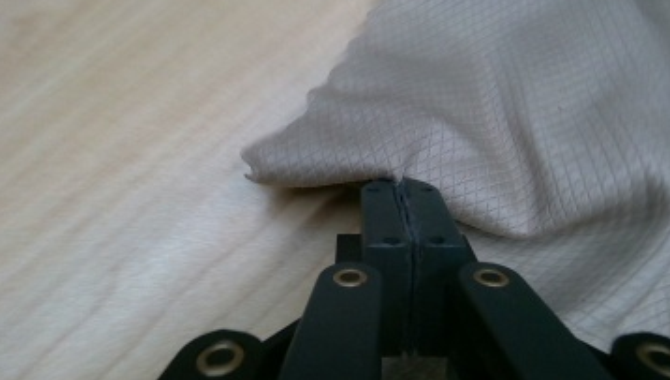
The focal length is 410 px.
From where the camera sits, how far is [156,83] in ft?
0.45

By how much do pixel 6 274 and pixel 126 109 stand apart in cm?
5.8

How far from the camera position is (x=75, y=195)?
125 mm

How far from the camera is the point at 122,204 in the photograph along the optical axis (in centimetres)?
12.4

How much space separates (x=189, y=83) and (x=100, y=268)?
0.06m

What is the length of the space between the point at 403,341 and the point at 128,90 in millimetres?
117

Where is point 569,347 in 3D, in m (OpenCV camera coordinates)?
(0.031, 0.021, 0.052)

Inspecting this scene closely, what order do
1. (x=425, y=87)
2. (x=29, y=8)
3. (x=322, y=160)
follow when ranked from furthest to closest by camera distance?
1. (x=29, y=8)
2. (x=425, y=87)
3. (x=322, y=160)

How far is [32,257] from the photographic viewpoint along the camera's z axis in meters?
0.12

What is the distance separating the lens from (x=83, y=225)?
12.2cm

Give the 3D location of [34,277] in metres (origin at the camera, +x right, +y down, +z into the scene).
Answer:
(-0.085, 0.025, 0.117)

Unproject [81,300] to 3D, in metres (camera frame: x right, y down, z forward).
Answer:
(-0.070, 0.031, 0.116)

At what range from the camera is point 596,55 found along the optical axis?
0.12 metres

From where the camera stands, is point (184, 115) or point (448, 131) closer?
point (448, 131)

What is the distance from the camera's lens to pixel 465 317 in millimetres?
66

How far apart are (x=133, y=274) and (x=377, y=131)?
0.261ft

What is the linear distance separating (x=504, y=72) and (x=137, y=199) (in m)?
0.12

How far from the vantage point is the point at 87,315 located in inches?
4.50

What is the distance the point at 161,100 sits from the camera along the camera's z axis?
5.31 inches

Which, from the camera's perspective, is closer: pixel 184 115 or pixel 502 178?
pixel 502 178

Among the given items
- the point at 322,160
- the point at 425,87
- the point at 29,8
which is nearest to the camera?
the point at 322,160
